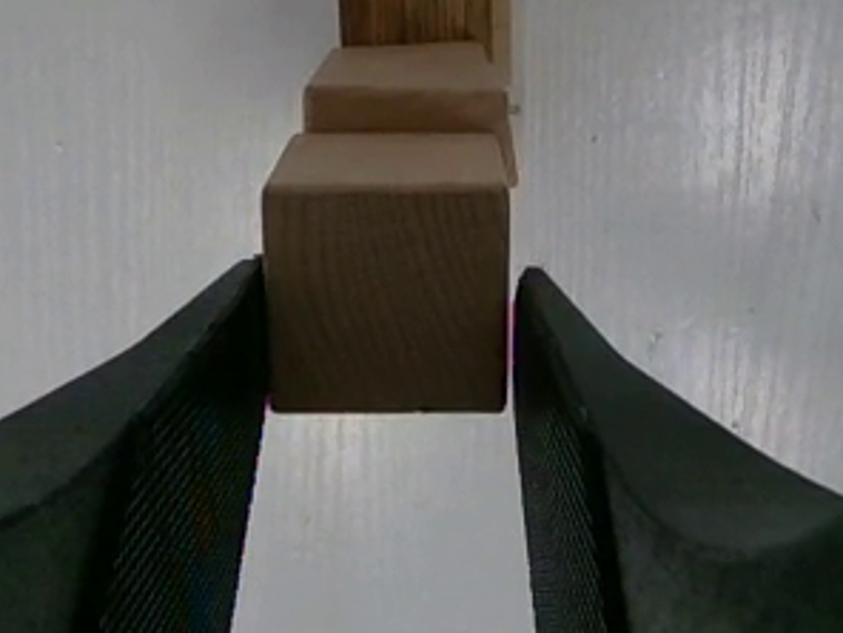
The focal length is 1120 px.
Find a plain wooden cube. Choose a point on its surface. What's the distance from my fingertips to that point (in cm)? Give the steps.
Where the fingertips would meet: at (387, 288), depth ≈ 14.9 cm
Plain wooden cube: at (388, 226), depth ≈ 13.3 cm
Forward = object depth - fingertip depth = 13.3 - 14.9 = -1.6 cm
Right of the fingertips ≈ 0.1 cm
Down from the fingertips ≈ -0.9 cm
Total distance = sqrt(forward^2 + right^2 + down^2) = sqrt((-1.6)^2 + 0.1^2 + (-0.9)^2) = 1.8 cm
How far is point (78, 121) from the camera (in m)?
0.298
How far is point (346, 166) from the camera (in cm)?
14.0
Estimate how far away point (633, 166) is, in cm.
30.0
